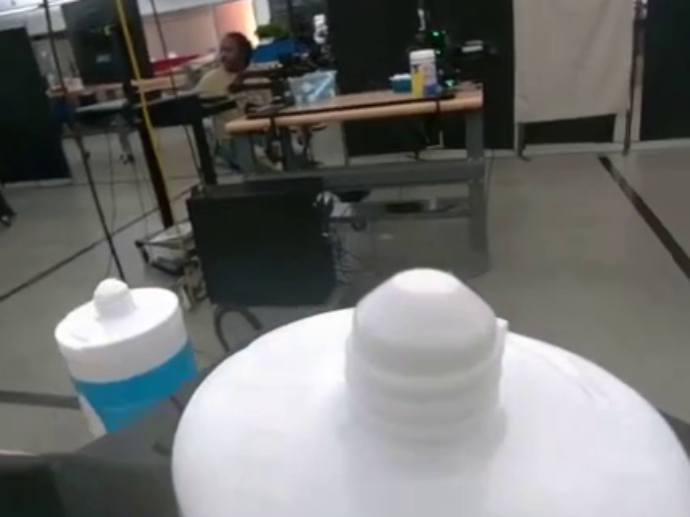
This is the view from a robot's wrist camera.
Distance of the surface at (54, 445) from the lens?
1.78m
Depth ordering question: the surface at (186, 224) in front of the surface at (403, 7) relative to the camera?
Yes
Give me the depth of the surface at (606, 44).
4.18m
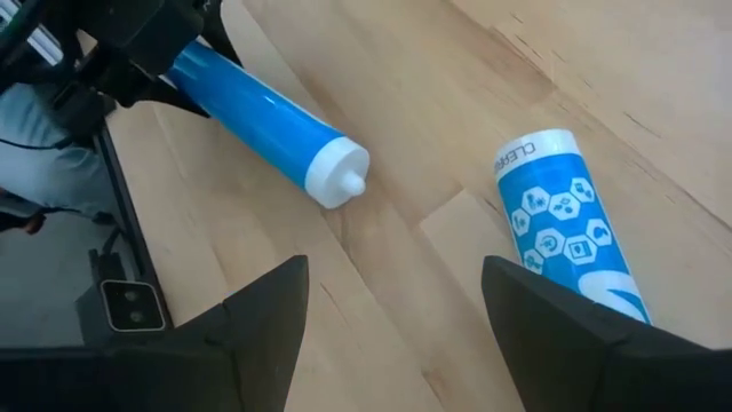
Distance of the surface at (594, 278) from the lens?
0.17m
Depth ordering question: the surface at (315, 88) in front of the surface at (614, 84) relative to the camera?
No
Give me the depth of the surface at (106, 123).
0.40m
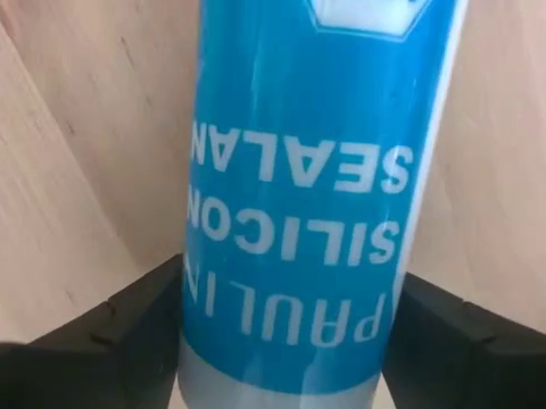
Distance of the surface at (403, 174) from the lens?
0.06m
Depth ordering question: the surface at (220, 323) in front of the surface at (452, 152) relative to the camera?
Yes
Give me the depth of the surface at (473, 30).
0.10m
